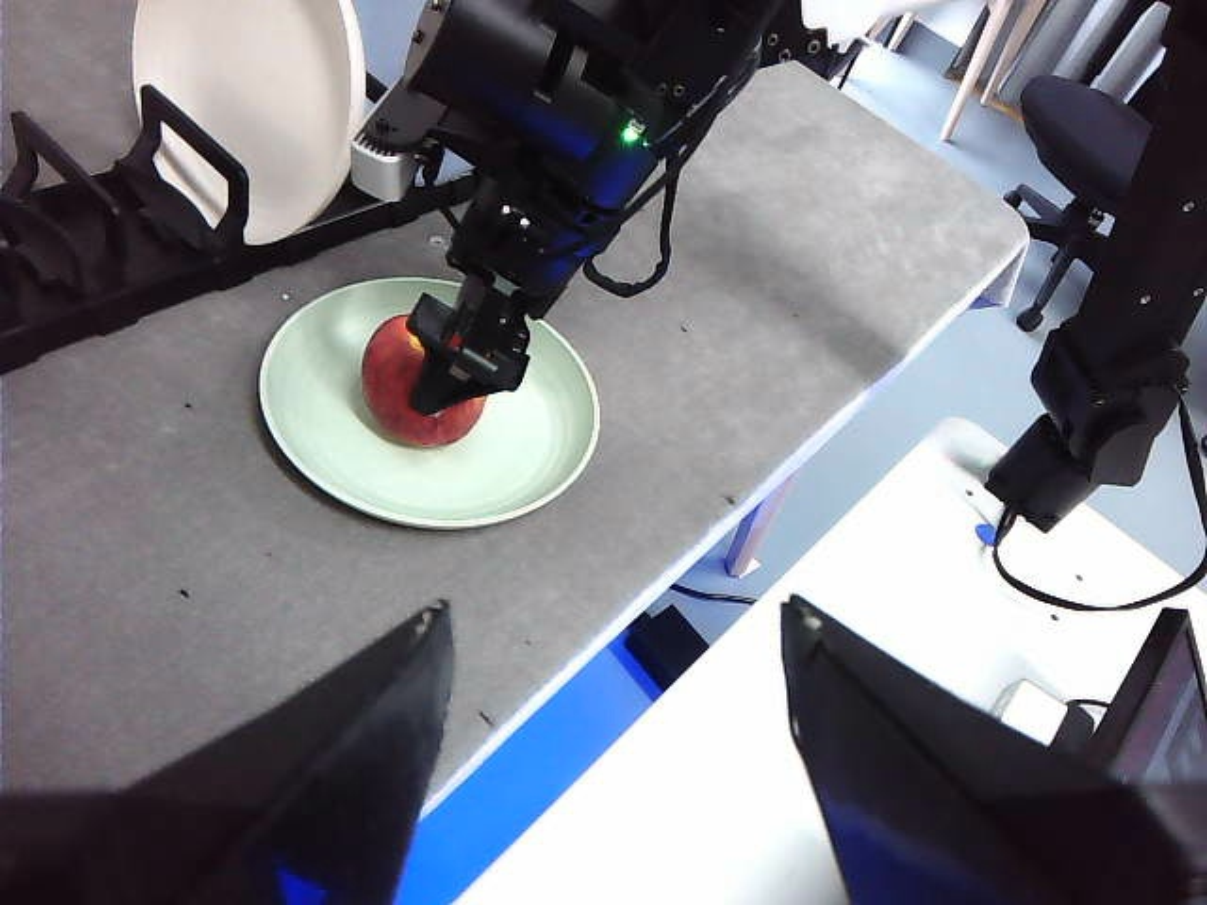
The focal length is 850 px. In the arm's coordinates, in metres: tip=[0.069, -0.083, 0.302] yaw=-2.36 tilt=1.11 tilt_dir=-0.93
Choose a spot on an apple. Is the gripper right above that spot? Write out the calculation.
Apple: at (419, 376)
Spot straight below the gripper: below the picture
Error right in the picture ~ -0.048 m
Error up in the picture ~ 0.278 m
Picture right, in the arm's axes = (cos(yaw), sin(yaw)) = (cos(-2.36), sin(-2.36)) = (-0.710, -0.704)
Picture up, in the arm's axes = (-sin(yaw), cos(yaw)) = (0.704, -0.710)
Move = error right * picture right + error up * picture up = -0.048 * (-0.710, -0.704) + 0.278 * (0.704, -0.710) = (0.230, -0.164) m
New position = tip + move = (0.069, -0.083) + (0.230, -0.164) = (0.299, -0.247) m
Length of the move = sqrt(0.230**2 + (-0.164)**2) = 0.282 m
Lined up (within 0.02 m)? 0.282 >= 0.02, so no
